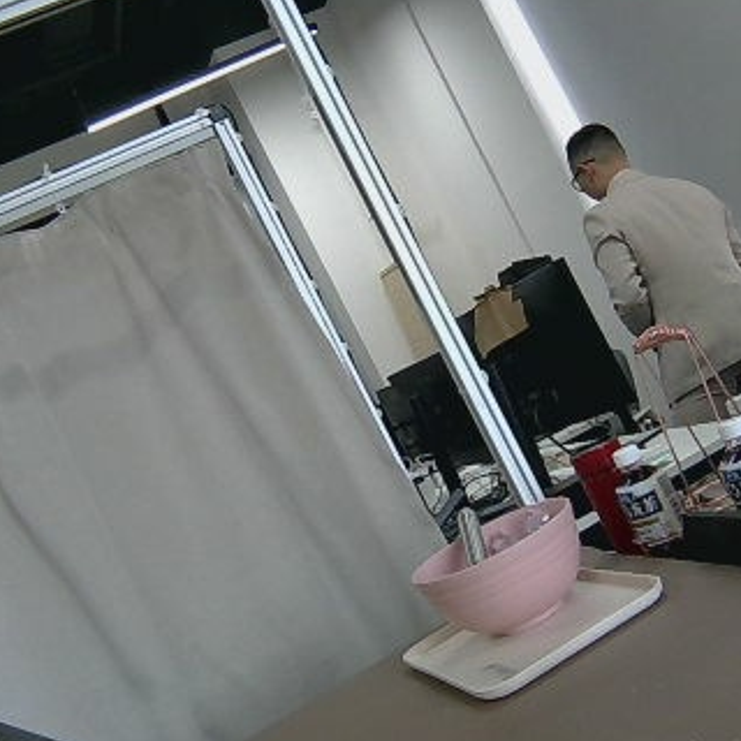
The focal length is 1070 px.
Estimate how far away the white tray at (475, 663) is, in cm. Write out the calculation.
Real span ≈ 25.9 cm
Opposite edges: (435, 677), (660, 584)
Span in pixels = √((660 - 435)² + (677 - 584)²) = 243 px
Depth = focal length · real span / span in pixels = 1070 · 25.9 / 243 = 114.0 cm
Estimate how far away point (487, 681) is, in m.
1.045
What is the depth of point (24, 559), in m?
1.833
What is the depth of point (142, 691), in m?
1.841
